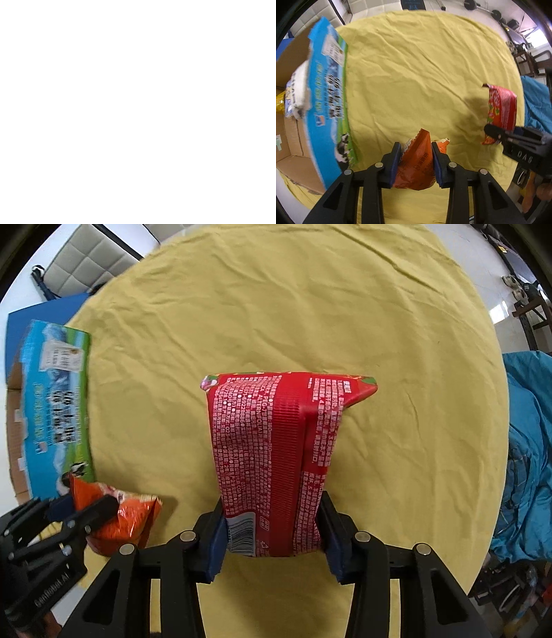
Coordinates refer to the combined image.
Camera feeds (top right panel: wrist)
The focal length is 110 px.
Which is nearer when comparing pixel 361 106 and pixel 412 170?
pixel 412 170

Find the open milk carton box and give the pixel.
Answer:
(327,103)

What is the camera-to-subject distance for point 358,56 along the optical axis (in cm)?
13.7

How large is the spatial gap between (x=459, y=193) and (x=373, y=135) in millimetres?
149

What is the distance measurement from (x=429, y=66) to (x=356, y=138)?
0.169 metres

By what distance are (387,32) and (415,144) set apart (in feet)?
0.600

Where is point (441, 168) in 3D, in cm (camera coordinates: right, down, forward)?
(1.9, 3.8, 7.0)

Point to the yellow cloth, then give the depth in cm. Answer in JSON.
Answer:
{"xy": [422, 68], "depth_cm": 15.6}

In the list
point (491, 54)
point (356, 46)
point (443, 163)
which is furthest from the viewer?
point (491, 54)

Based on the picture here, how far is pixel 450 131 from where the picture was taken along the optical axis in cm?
17.5

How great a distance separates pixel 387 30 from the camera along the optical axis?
13.5cm

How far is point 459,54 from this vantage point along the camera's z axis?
15.6 cm

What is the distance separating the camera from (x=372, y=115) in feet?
0.512

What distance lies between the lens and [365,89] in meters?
0.149

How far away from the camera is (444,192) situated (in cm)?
20.1

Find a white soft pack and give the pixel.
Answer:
(298, 91)

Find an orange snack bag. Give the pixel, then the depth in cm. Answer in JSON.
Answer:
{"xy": [416, 165], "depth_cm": 8.9}

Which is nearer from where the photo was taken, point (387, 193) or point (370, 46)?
point (370, 46)

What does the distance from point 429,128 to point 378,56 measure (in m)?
0.144

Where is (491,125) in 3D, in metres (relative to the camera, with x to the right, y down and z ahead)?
(0.120, 0.013, 0.133)

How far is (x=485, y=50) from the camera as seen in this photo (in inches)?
6.15
